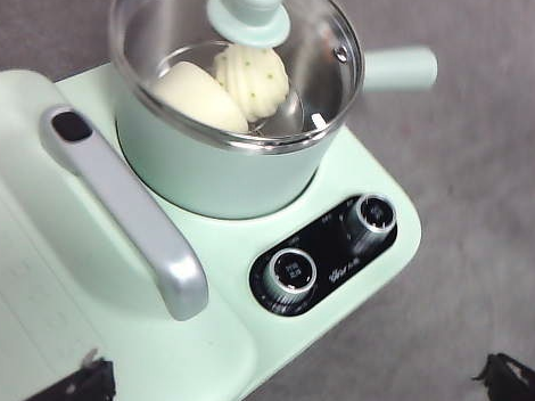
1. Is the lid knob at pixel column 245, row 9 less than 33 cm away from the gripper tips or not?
yes
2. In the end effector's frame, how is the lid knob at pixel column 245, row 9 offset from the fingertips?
left by 3.2 cm, up by 9.4 cm, forward by 21.0 cm
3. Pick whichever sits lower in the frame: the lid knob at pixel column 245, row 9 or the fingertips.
the fingertips
